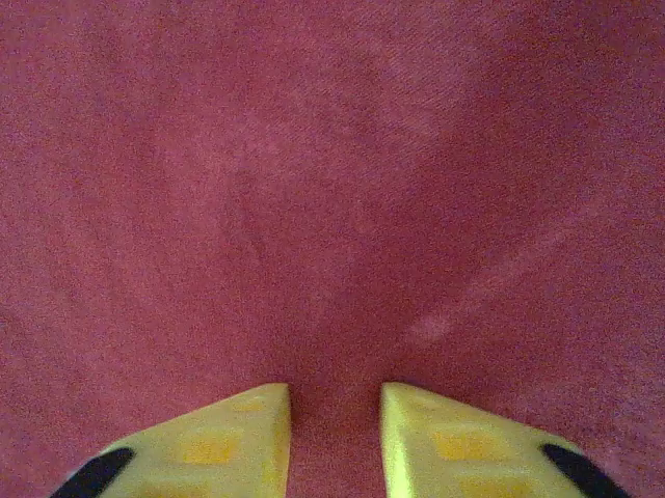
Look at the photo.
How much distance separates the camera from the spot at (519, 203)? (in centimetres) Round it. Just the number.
7

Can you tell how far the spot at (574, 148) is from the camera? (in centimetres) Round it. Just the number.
7

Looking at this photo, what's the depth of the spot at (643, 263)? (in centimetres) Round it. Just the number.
7

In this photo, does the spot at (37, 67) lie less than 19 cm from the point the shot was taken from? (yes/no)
Yes

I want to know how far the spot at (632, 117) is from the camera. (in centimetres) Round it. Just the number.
6

